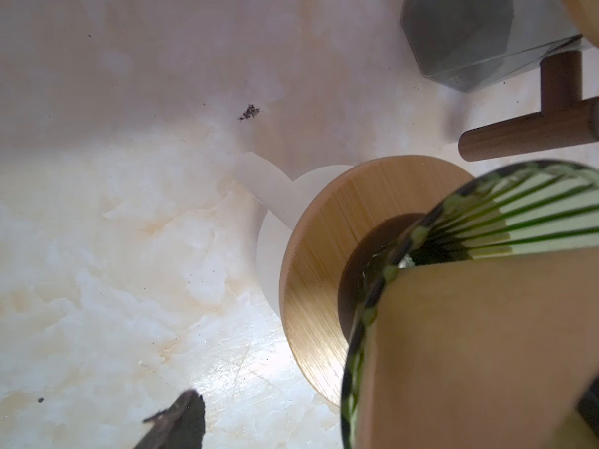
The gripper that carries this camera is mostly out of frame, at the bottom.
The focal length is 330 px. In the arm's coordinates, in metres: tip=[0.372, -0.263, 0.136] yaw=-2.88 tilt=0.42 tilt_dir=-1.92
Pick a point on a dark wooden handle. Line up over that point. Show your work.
Dark wooden handle: at (586, 123)
Where the gripper would land: (253, 283)
Gap right in the image ≈ 0.138 m
Gap up in the image ≈ 0.084 m
Image right, in the arm's axes = (cos(yaw), sin(yaw)) = (cos(-2.88), sin(-2.88)) = (-0.966, -0.259)
Image up, in the arm's axes = (-sin(yaw), cos(yaw)) = (0.259, -0.966)
Move = gap right × image right + gap up × image up = 0.138 × (-0.966, -0.259) + 0.084 × (0.259, -0.966) = (-0.112, -0.117) m
Goal = tip + move = (0.372, -0.263) + (-0.112, -0.117) = (0.260, -0.380) m
Distance to move = √((-0.112)² + (-0.117)²) = 0.162 m
Lined up before moving (within 0.02 m)? 0.162 ≥ 0.02, so no
